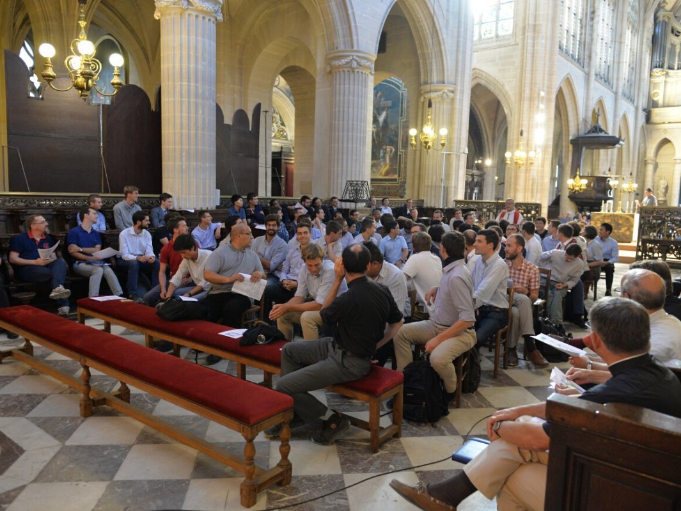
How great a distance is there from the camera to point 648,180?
3217 cm

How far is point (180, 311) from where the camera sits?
169 inches

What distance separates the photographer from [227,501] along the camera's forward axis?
8.45 feet

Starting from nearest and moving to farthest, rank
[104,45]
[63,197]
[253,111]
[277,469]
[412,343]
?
[277,469], [412,343], [63,197], [253,111], [104,45]

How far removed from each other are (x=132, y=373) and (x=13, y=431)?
0.99 metres

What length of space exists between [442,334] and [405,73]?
14.2m

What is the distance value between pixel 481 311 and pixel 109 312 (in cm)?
349

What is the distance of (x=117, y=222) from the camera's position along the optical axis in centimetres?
732

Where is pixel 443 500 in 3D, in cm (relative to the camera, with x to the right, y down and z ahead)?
(49, 116, 232)

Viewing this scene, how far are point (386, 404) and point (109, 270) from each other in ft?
14.1

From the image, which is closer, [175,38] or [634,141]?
[175,38]

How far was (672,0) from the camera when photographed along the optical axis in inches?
1204

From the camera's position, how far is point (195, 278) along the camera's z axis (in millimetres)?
5159

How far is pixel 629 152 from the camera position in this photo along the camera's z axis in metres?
30.6

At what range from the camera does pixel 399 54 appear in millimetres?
16221

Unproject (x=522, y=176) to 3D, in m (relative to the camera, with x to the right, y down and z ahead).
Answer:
(7.78, -3.36, 20.85)

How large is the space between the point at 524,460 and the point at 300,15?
14266 millimetres

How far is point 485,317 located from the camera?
4440mm

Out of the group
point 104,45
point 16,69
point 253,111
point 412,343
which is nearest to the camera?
point 412,343

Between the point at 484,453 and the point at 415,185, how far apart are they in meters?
14.2

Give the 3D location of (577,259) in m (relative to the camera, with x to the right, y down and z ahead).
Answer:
(2.92, 0.06, 6.01)

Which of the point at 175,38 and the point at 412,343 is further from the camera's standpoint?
the point at 175,38
